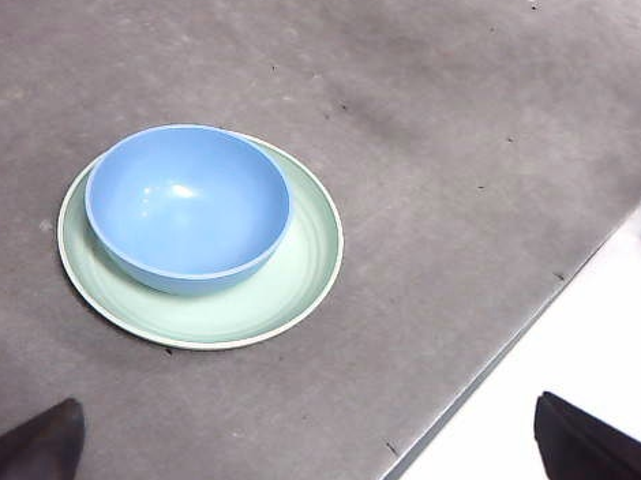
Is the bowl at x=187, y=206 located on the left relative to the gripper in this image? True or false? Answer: True.
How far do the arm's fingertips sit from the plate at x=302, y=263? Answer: About 338 mm straight-line.
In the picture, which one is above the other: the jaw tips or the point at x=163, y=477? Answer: In the picture, the jaw tips are above the point at x=163, y=477.
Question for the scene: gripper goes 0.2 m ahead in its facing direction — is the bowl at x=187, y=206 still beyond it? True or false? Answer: True.
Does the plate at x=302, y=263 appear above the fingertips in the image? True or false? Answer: True.
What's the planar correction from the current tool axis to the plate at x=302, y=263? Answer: Move the gripper 8 mm to the left and 90 mm down.
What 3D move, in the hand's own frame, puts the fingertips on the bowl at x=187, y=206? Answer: In the gripper frame, the offset from the fingertips to the bowl at x=187, y=206 is 96 mm to the left, 54 mm down and 353 mm forward.
